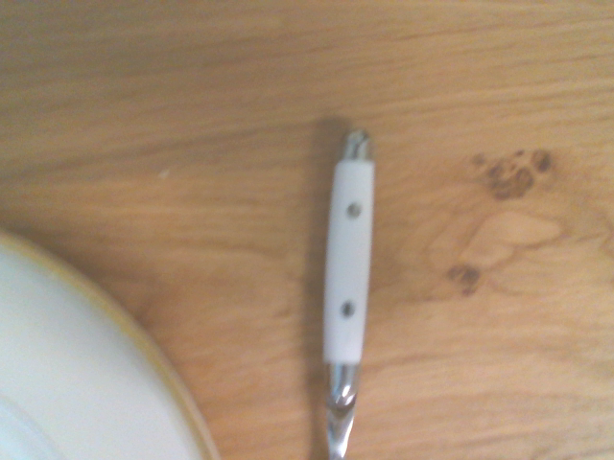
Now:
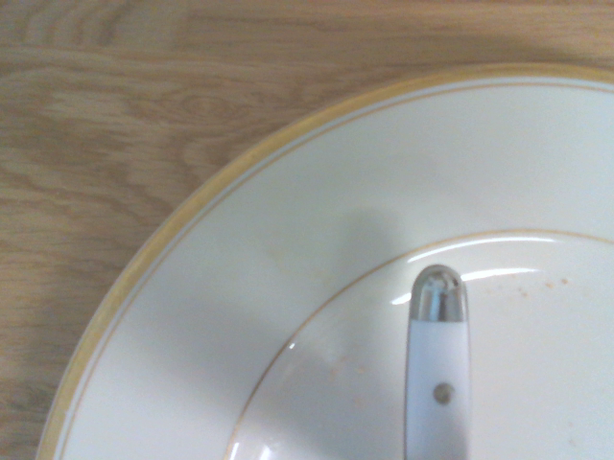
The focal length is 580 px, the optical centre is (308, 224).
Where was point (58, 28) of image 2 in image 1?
out of view
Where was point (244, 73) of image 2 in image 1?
out of view
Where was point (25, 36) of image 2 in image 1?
out of view
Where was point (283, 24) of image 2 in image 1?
out of view
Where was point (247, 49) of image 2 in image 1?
out of view
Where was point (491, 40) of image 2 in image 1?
out of view
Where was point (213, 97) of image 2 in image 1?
out of view
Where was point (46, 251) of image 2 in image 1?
out of view
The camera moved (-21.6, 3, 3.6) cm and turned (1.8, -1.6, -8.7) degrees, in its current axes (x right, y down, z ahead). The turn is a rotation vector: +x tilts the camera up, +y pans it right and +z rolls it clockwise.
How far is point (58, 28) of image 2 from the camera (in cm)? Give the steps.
Same point in image 1: out of view, so can't triangulate
Depth by eye ≈ 17.5 cm
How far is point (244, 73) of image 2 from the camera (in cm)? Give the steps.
Same point in image 1: out of view, so can't triangulate
Depth by eye ≈ 17.6 cm
